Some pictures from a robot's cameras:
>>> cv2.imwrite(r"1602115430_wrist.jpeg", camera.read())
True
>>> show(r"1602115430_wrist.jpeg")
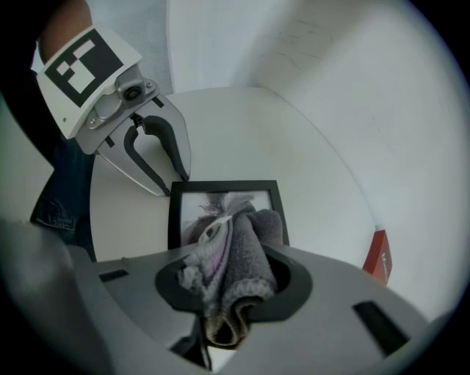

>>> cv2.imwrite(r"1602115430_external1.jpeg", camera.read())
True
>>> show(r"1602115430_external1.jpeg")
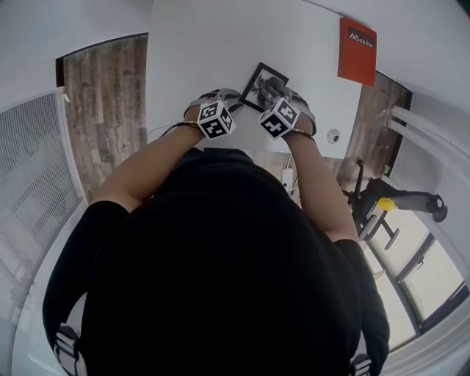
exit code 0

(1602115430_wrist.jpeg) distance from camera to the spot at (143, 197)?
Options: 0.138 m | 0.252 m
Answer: 0.138 m
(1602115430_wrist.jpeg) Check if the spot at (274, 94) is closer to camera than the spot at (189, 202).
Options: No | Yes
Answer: No
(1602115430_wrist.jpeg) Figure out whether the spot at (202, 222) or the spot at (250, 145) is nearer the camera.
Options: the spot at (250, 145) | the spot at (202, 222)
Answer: the spot at (202, 222)
